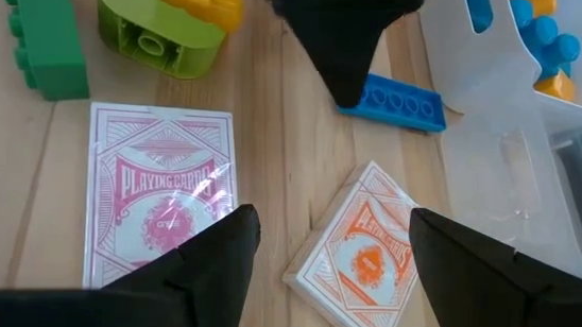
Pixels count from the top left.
### Which is nearer in depth, the green block at (44, 34) or the surface at (174, 282)?
the surface at (174, 282)

### Give the depth of the pink playing-card pack at (160, 190) relative to the camera. Answer in inches. Round it. Say it as you would aloud.
six inches

### Give me the range from the camera to the surface at (441, 41). Answer in inches. Round it. Say it as you would aloud.
eleven inches

